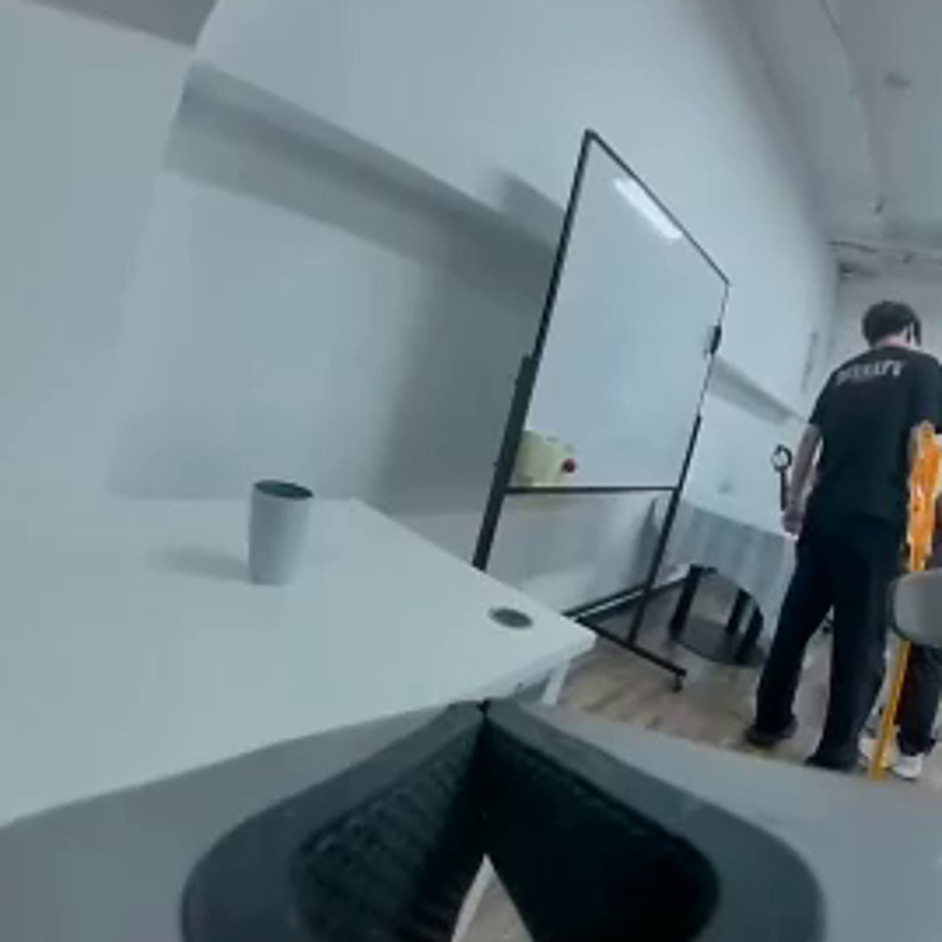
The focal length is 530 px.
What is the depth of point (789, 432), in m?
4.21
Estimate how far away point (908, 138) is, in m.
2.40
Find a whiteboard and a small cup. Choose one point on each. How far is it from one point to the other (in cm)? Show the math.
Whiteboard: at (639, 299), depth ~ 145.4 cm
Small cup: at (278, 506), depth ~ 61.3 cm
Offset across the image ~ 88.5 cm
Depth offset = 145.4 - 61.3 = 84.1 cm
Straight-line distance = sqrt(offset across the image**2 + depth offset**2) = sqrt(88.5**2 + 84.1**2) = 122.1 cm
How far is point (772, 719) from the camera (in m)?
1.70
